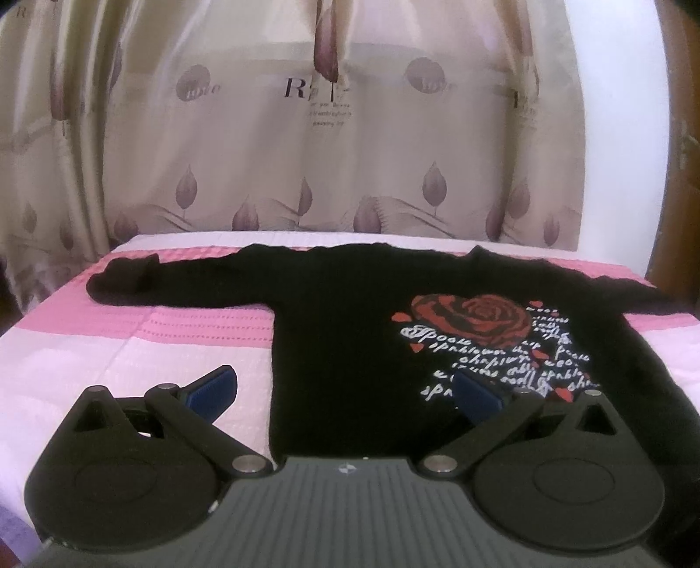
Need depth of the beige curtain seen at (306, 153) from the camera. 22.2 inches.
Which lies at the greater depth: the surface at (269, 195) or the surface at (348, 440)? The surface at (269, 195).
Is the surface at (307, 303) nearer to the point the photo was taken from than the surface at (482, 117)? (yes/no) Yes.
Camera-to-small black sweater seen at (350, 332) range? 12.3 inches.
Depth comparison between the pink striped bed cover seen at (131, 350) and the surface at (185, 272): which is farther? The surface at (185, 272).
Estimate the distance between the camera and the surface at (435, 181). 23.9 inches.
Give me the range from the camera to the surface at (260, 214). 24.7 inches.
